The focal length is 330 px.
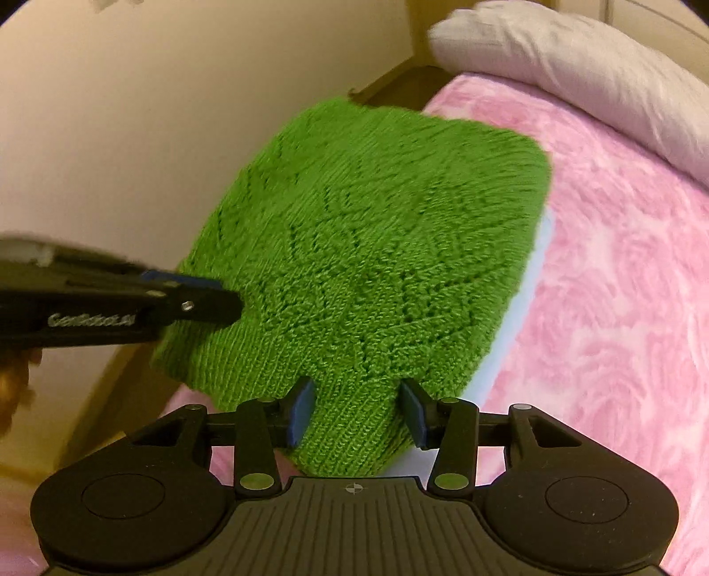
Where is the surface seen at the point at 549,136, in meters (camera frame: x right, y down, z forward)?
(0.307, -0.255, 0.385)

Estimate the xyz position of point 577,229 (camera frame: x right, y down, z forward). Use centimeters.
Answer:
(26.2, -8.6, 30.3)

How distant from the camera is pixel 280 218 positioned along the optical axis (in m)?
0.199

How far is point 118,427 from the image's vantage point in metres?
0.915

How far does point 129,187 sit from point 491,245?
1013mm

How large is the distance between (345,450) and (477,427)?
7.8cm

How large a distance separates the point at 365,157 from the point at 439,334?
0.451ft

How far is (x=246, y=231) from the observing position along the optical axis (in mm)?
203

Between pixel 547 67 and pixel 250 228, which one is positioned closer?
pixel 250 228

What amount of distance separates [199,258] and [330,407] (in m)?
0.136

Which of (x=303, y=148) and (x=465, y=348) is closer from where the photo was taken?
(x=465, y=348)

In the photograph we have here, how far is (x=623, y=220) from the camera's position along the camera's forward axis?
0.295 meters

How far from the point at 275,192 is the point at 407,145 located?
0.102 metres

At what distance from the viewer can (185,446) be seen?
0.064 meters

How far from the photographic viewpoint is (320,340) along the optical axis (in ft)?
0.539

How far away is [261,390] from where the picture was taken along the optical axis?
0.162 m

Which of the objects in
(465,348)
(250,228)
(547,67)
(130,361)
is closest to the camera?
(465,348)

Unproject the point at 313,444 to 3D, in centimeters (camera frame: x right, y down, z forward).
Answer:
(-1.6, 6.4, 14.2)

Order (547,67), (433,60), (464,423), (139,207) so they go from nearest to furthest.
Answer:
(464,423) → (547,67) → (139,207) → (433,60)

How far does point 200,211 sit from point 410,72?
57.01 inches

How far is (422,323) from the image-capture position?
0.162 meters

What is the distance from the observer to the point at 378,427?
0.141m

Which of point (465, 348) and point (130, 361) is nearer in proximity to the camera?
point (465, 348)
